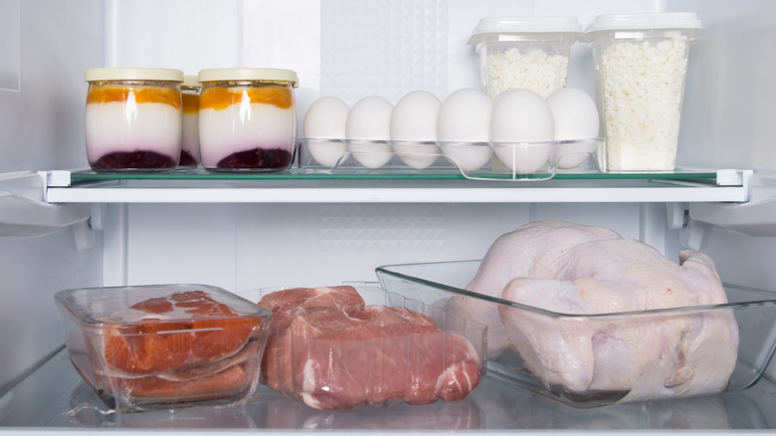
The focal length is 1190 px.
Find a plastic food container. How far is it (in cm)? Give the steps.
Location: (368, 347)
Endpoints: (269, 339), (484, 359)
Size in the image = sqrt((484 - 269)^2 + (359 - 339)^2) = 216 px
Actual size: about 15.3 cm
Distance from the camera = focal length * actual size / size in the image = 1190 * 15.3 / 216 = 84.3 cm
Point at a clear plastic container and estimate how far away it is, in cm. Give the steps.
Location: (164, 344)
Endpoints: (65, 332), (262, 352)
Size in the image = sqrt((262 - 65)^2 + (352 - 332)^2) = 198 px
Actual size: about 13.6 cm
Distance from the camera = focal length * actual size / size in the image = 1190 * 13.6 / 198 = 81.7 cm
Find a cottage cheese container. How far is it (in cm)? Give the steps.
Location: (640, 87)
Endpoints: (636, 170), (644, 15)
Size in the image = sqrt((644 - 636)^2 + (170 - 15)^2) = 155 px
Actual size: about 12.7 cm
Distance from the camera = focal length * actual size / size in the image = 1190 * 12.7 / 155 = 97.5 cm
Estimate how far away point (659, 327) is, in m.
0.83
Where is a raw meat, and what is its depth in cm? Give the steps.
Location: (613, 290)
Endpoints: (484, 264), (736, 357)
Size in the image = sqrt((736 - 484)^2 + (357 - 264)^2) = 269 px
Actual size: about 19.2 cm
Distance from the camera = focal length * actual size / size in the image = 1190 * 19.2 / 269 = 84.9 cm
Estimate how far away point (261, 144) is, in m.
0.91
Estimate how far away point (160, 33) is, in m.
1.08
